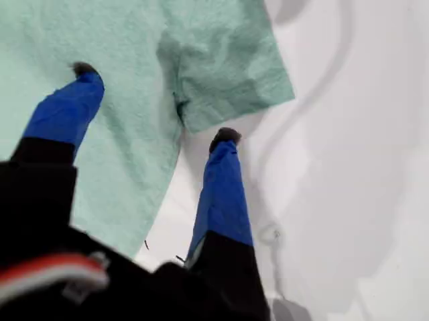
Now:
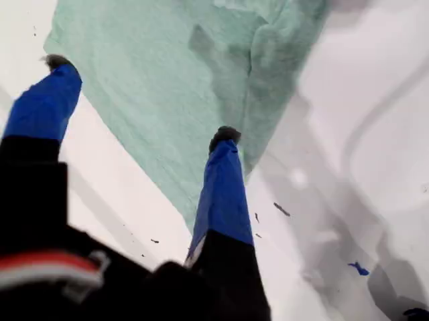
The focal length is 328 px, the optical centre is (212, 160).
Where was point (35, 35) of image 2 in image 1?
out of view
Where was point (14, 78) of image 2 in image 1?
out of view
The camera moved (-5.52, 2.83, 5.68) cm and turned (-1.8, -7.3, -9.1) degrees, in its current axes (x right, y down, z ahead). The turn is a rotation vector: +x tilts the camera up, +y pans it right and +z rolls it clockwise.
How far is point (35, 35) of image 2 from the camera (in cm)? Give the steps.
Match in image 1: out of view, so can't triangulate
Estimated depth ~ 37.1 cm
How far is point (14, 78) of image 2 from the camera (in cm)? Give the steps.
Match in image 1: out of view, so can't triangulate
Estimated depth ~ 41.2 cm
